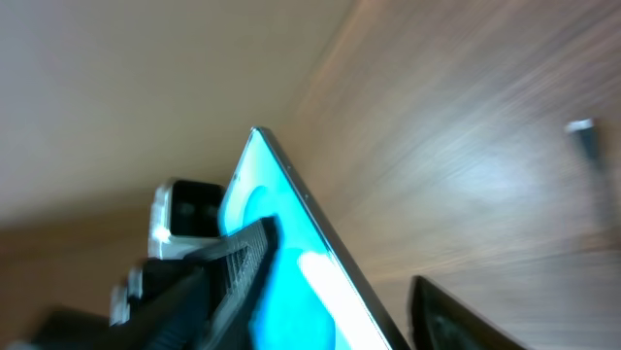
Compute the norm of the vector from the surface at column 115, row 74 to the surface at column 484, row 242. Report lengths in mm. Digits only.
517
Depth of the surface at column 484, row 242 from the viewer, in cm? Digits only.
33.3
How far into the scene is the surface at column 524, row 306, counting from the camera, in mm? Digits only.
305
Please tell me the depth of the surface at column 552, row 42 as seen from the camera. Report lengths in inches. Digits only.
10.1
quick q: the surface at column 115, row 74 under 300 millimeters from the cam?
no
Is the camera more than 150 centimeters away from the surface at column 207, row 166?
no
